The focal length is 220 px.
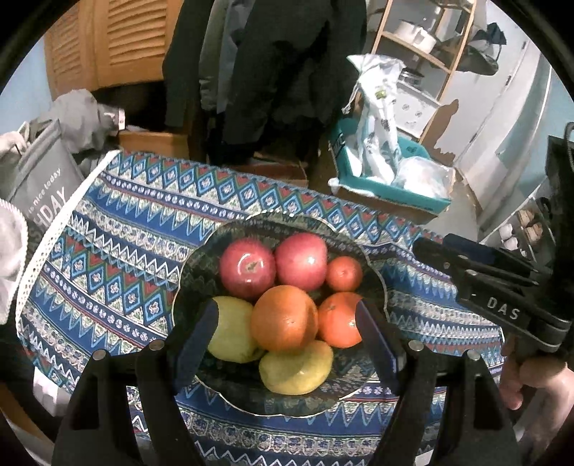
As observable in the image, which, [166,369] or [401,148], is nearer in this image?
[166,369]

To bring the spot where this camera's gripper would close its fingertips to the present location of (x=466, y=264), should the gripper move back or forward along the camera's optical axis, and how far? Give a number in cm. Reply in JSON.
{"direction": "back", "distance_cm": 2.7}

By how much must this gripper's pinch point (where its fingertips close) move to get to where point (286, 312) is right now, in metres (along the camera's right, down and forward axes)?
(0.001, 0.023, 0.043)

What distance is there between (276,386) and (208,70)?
58.5 centimetres

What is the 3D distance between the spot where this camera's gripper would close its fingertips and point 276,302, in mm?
51

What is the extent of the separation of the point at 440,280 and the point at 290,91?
1.837ft

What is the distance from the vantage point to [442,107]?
1.095 meters

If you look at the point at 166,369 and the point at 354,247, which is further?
the point at 354,247

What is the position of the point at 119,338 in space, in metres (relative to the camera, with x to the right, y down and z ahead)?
(-0.212, 0.123, 0.201)

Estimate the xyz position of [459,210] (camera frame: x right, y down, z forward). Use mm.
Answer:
(1207, -214, 1171)

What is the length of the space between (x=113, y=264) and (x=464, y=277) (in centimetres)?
38.2

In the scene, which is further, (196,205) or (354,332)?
(196,205)

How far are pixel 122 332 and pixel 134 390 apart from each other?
0.077 m

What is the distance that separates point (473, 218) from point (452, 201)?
0.812 feet

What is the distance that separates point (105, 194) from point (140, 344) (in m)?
0.261

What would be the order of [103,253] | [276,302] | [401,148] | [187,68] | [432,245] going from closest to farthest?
[432,245]
[276,302]
[103,253]
[187,68]
[401,148]

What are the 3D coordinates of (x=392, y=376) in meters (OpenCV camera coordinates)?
(0.040, 0.050, 0.064)

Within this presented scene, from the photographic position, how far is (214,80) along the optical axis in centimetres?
38.9

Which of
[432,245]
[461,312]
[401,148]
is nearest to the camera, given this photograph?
[432,245]

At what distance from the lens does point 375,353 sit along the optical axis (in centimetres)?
8.2

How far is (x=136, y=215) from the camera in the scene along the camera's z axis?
29.3 cm

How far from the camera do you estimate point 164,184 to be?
325 millimetres

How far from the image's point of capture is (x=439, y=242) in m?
0.365

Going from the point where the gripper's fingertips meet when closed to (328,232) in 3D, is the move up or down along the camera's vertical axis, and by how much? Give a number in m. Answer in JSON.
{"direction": "up", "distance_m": 0.047}

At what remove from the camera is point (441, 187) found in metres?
0.498

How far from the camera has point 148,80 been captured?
1.427 feet

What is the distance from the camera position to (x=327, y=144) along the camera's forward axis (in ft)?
1.906
